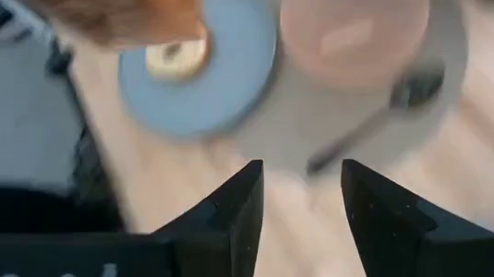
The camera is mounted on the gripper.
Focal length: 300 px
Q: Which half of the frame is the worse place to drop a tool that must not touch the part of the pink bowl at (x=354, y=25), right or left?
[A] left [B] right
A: B
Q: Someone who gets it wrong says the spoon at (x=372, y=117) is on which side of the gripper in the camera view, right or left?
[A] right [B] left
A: B
